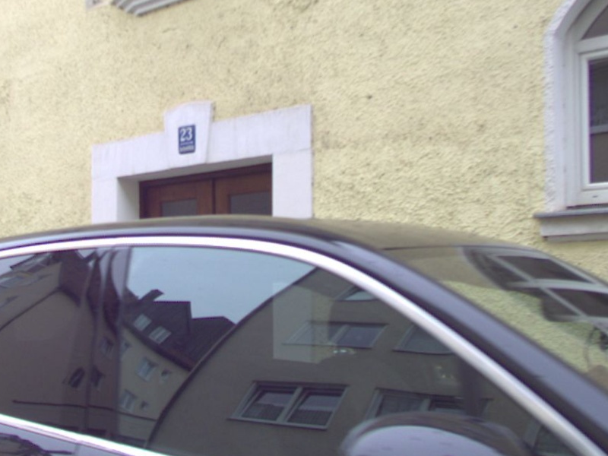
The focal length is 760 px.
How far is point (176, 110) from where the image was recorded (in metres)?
6.71

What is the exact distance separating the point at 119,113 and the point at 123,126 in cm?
16

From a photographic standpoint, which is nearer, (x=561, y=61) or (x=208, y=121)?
(x=561, y=61)

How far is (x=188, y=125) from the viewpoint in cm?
665

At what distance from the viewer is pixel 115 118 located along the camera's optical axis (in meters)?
7.12

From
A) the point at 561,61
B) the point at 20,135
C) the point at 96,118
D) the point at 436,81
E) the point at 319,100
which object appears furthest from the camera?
the point at 20,135

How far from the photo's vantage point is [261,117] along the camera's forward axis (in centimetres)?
626

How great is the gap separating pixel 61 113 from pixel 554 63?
4.63 metres

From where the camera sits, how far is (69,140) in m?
7.45

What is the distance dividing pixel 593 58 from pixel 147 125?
361cm

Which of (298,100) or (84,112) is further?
(84,112)

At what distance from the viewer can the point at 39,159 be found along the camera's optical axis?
7682mm

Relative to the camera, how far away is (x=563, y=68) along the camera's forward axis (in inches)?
207

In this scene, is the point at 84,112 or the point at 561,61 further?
the point at 84,112

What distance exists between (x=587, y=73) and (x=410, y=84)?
1.09 meters

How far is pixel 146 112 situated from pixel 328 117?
1.90 m

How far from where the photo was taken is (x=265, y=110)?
20.7ft

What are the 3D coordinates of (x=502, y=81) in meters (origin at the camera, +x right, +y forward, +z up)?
(1.26, 5.38, 0.92)

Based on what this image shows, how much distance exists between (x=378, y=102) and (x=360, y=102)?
0.54 ft

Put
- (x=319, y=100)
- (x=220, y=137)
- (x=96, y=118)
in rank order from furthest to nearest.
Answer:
(x=96, y=118) → (x=220, y=137) → (x=319, y=100)

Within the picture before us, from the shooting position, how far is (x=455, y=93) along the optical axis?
5500mm

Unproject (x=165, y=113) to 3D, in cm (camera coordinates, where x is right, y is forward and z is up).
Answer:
(-125, 678, 100)

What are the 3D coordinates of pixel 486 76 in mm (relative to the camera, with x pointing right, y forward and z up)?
(1172, 5428, 968)
